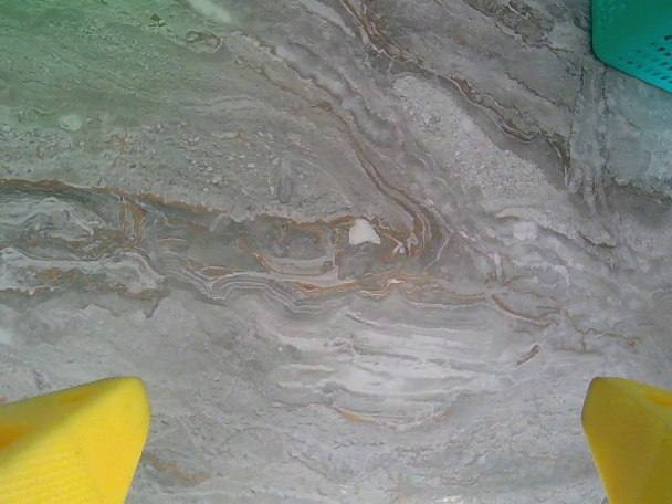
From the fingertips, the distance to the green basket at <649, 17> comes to 394 mm.
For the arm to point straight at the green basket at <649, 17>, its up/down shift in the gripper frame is 84 mm up.
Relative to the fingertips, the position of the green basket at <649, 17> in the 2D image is higher.
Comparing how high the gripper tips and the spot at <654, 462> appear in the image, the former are higher.
